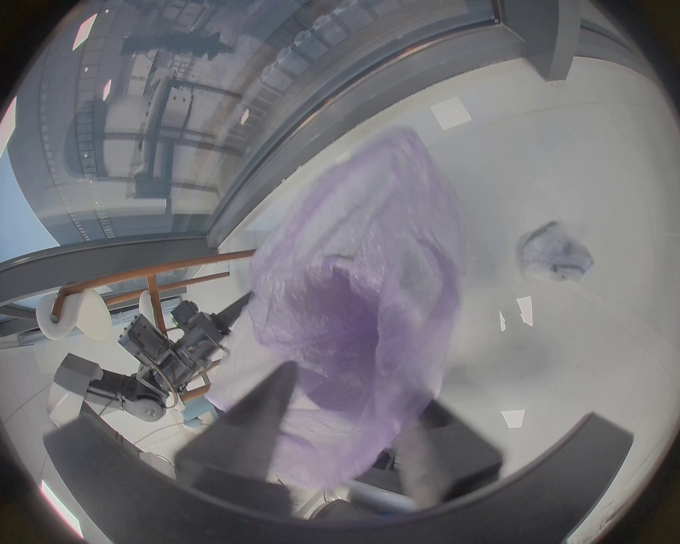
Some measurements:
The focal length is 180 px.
(1) Check: point (473, 301) nearer than 74 cm to camera? Answer yes or no.
Solution: Yes.
(2) Along the optical axis, what's the offset from point (334, 162) to point (256, 241)? Answer in a sentence.
Solution: Seen from the camera, point (256, 241) lies further off than point (334, 162) by about 22.6 cm.
(3) Report the depth value at point (455, 139). Answer in a sentence.
Solution: Relative to the camera, point (455, 139) sits at a depth of 26.2 cm.
(4) What is the distance between the camera and point (498, 307)? Tell me briefly.
Solution: Point (498, 307) sits 26.6 cm from the camera.
(5) I want to know how far point (497, 317) is from the camera. Answer in a sentence.
Solution: From the look of it, point (497, 317) is 26.8 cm from the camera.
(6) Checking: how far is point (256, 241) from point (494, 197)? Tell me briefly.
Solution: distance from point (256, 241) to point (494, 197) is roughly 70.4 cm
(7) Now find how far point (498, 307) is from point (473, 301). Answer in a sentence.
Solution: The segment joining point (473, 301) and point (498, 307) has a length of 5.1 cm.
